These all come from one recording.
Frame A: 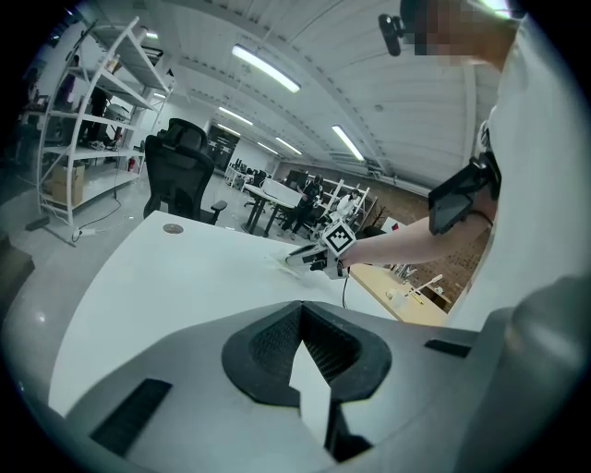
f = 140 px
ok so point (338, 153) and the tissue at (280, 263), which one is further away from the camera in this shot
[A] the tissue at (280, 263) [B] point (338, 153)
B
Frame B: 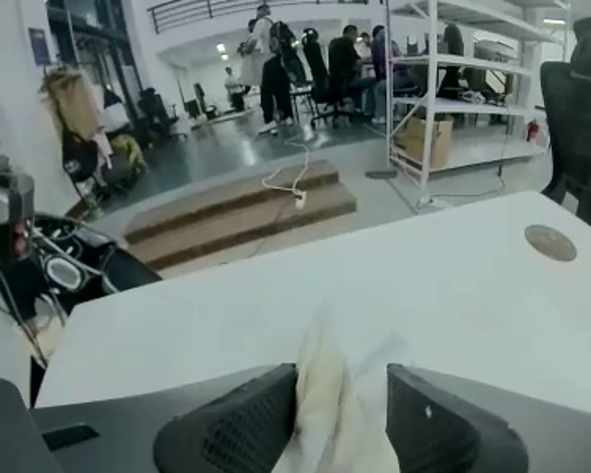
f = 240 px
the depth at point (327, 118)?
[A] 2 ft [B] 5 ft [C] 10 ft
C
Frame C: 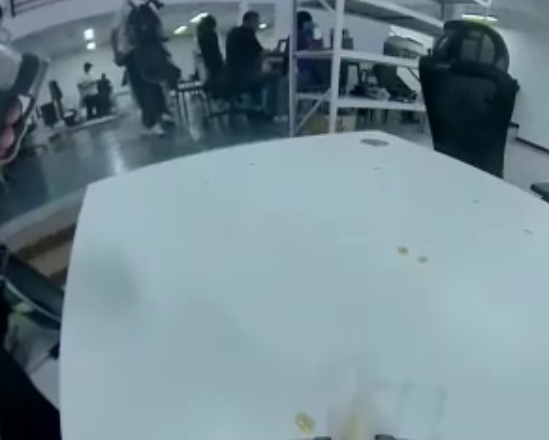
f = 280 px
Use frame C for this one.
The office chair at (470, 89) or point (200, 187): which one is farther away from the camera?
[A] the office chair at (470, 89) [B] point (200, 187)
A
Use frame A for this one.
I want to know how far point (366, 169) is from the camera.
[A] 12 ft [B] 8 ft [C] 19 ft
A
